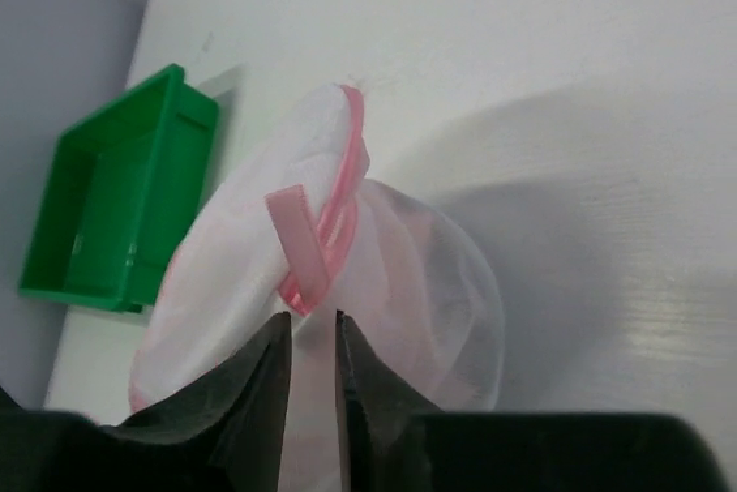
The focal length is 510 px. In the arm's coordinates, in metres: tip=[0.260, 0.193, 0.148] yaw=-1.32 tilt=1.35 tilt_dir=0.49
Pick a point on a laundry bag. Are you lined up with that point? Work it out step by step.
Laundry bag: pixel (309, 239)
Going straight down, the gripper lands at: (541, 378)
Gap right in the image ≈ 0.000 m
Gap up in the image ≈ 0.028 m
Image right, in the arm's axes = (cos(yaw), sin(yaw)) = (cos(-1.32), sin(-1.32)) = (0.248, -0.969)
Image up, in the arm's axes = (-sin(yaw), cos(yaw)) = (0.969, 0.248)
Move = gap right × image right + gap up × image up = 0.000 × (0.248, -0.969) + 0.028 × (0.969, 0.248) = (0.027, 0.007) m
Target = tip + move = (0.260, 0.193) + (0.027, 0.007) = (0.287, 0.200) m
Length of the move = √(0.027² + 0.007²) = 0.028 m
Lined up (within 0.02 m)? 0.028 ≥ 0.02, so no
